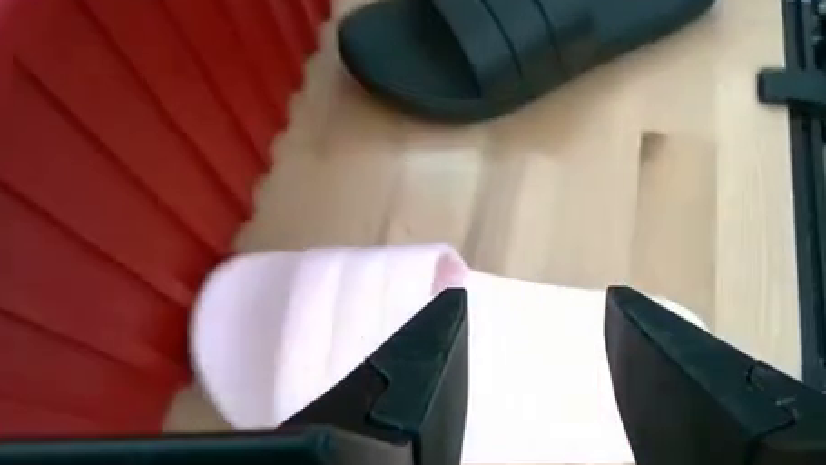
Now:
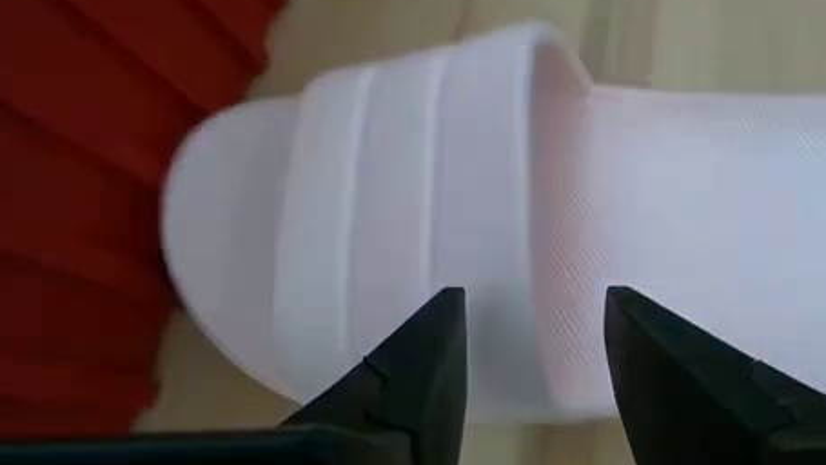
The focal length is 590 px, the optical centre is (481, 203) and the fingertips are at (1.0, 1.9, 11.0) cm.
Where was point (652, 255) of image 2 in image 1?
[490, 379]
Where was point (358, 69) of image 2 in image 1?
[335, 249]
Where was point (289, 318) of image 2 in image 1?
[284, 406]
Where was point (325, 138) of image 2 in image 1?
[313, 299]
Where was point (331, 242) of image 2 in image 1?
[315, 363]
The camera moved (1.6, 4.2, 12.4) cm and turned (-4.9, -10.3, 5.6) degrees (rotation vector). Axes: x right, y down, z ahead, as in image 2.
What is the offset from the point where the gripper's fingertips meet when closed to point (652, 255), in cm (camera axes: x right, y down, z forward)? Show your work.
In image 1: (490, 379)
Lens distortion: small
Without the rotation = (490, 379) rotated by (4.9, 10.3, -5.6) degrees = (611, 321)
Disparity in y = 321 - 255 = 66 px
Pixels from centre = 321 - 203 = 118 px
Depth = (focal length * move down - pixels from centre * move ahead) / disparity = (590 * 4.2 - 118 * 12.4) / 66 = (2478 - 1463.2) / 66 = 1014.8 / 66 = 15.4 cm
Right of the camera = (x - centre x) * depth / focal length = (652 - 481) * 15.4 / 590 = 4.5 cm
Down from the camera = (y - centre y) * depth / focal length = (255 - 203) * 15.4 / 590 = 1.4 cm
From the fingertips = (right, down, depth) - fingertips = (4.5, 1.4, 15.4) - (1.0, 1.9, 11.0) = (3.5, -0.5, 4.4) cm
Between the fingers? no
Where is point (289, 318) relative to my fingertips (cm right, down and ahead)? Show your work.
In image 1: (284, 406)
Lens distortion: small
Without the rotation = (284, 406) rotated by (4.9, 10.3, -5.6) degrees = (416, 356)
Disparity in x = 416 - 289 = 127 px
Pixels from centre = 416 - 481 = -65 px
Depth = (focal length * move right - pixels from centre * move ahead) / disparity = (590 * 1.6 - (-65) * 12.4) / 127 = (944 - (-806)) / 127 = 1750 / 127 = 13.8 cm
Right of the camera = (x - centre x) * depth / focal length = (289 - 481) * 13.8 / 590 = -4.5 cm
Down from the camera = (y - centre y) * depth / focal length = (318 - 203) * 13.8 / 590 = 2.7 cm
From the fingertips = (right, down, depth) - fingertips = (-4.5, 2.7, 13.8) - (1.0, 1.9, 11.0) = (-5.5, 0.8, 2.8) cm
Between the fingers? no
